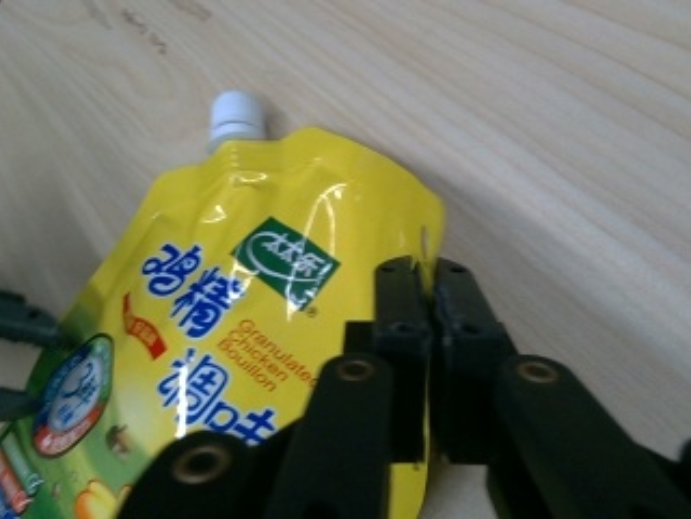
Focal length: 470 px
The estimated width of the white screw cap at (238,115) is 2.1 cm.
